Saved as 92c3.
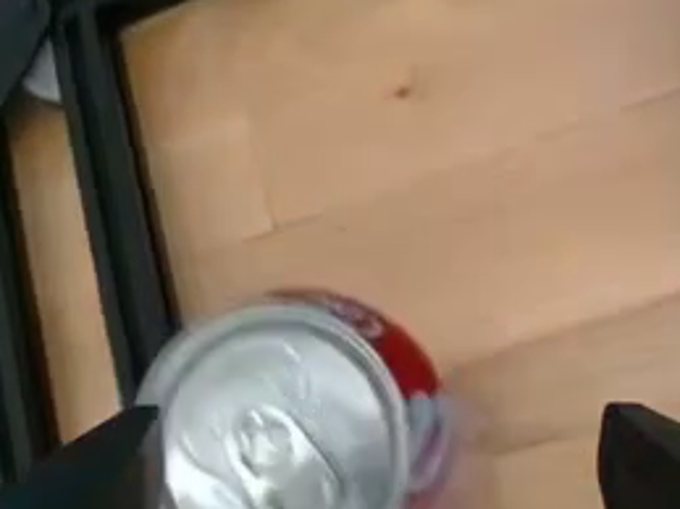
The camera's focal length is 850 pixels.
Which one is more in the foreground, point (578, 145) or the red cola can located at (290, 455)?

the red cola can located at (290, 455)

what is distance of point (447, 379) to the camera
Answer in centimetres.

about 28.3 cm

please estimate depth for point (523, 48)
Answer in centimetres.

about 30.1 cm

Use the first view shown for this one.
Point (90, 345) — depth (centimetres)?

about 31.3 cm

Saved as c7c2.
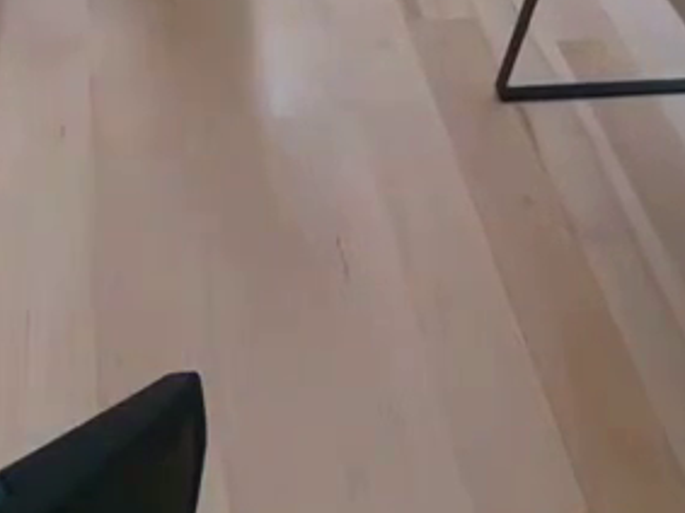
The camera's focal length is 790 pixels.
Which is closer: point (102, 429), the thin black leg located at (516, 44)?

point (102, 429)

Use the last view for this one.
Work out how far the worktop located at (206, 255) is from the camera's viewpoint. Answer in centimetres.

about 36.6 cm

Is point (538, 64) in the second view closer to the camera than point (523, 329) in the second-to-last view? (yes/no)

no

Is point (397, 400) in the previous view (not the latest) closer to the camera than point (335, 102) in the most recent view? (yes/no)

yes

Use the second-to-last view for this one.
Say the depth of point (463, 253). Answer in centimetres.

about 29.1 cm

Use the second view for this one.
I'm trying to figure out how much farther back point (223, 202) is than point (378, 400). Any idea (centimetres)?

about 5.8 cm

